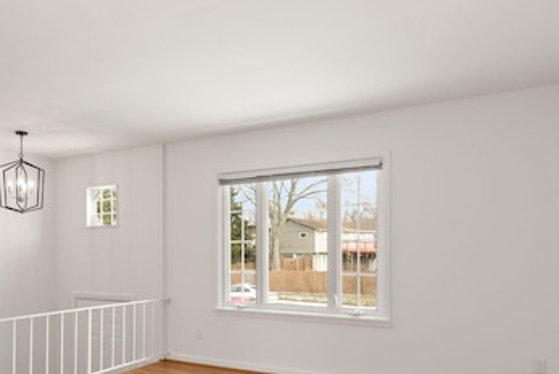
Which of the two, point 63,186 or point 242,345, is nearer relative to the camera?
point 242,345

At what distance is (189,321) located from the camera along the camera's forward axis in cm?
511

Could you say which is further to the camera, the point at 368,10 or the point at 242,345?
the point at 242,345

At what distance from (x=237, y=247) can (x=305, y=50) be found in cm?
246

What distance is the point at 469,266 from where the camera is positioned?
165 inches

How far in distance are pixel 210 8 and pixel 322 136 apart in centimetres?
236

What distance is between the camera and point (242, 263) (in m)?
5.06

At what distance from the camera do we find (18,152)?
18.1ft

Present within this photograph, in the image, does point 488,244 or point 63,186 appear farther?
point 63,186

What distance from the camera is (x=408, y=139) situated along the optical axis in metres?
4.48

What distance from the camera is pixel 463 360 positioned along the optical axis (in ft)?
13.5

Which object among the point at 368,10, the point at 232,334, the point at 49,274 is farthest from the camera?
the point at 49,274

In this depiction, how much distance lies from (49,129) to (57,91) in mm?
1224

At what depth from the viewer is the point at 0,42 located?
2.76m

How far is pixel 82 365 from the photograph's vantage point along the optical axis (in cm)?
554

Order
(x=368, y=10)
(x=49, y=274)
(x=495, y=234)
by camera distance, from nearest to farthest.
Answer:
1. (x=368, y=10)
2. (x=495, y=234)
3. (x=49, y=274)

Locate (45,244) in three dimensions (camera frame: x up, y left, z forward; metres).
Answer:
(-0.70, 2.91, 5.81)

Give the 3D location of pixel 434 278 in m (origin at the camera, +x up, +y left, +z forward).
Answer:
(-0.76, -1.22, 4.27)

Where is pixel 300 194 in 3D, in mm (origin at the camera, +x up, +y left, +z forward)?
(-85, -174, 4901)

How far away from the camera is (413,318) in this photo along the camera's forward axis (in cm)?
429

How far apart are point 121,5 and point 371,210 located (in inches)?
113

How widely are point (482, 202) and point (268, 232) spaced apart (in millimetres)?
1863

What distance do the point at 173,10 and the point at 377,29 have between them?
3.68 feet
